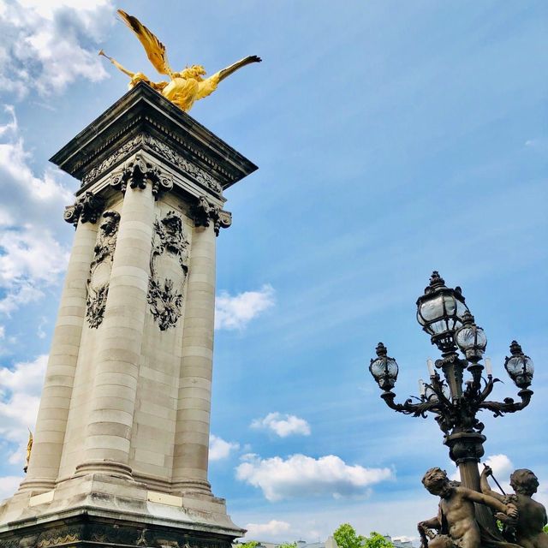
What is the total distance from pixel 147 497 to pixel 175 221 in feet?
27.7

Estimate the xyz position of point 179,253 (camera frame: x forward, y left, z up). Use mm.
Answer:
(18297, 2983, 661)

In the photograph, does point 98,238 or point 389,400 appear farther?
point 98,238

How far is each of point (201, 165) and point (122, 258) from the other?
5.57m

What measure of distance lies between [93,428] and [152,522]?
2.54 metres

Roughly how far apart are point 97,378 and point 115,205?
649 cm

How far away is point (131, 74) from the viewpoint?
69.9 ft

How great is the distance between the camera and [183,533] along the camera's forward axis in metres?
13.7

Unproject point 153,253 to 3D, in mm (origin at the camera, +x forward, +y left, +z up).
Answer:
(17375, 3602, 628)

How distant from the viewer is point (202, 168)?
797 inches

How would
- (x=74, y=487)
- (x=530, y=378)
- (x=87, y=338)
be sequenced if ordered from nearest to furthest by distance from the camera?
(x=530, y=378), (x=74, y=487), (x=87, y=338)

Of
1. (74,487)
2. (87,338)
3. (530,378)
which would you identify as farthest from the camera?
(87,338)

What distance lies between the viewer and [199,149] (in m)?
20.1

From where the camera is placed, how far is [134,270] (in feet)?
52.1

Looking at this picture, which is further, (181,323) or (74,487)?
(181,323)

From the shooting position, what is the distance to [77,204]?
63.2 feet

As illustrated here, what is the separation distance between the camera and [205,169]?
20344mm

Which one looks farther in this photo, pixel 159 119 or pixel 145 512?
pixel 159 119

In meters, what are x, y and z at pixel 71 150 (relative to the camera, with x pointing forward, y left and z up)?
(20.33, 7.09, 4.33)

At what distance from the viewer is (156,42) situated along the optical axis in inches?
855

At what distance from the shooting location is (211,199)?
65.5 feet

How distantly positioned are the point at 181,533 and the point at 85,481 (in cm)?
273

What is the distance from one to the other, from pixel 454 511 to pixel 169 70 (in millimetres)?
18467
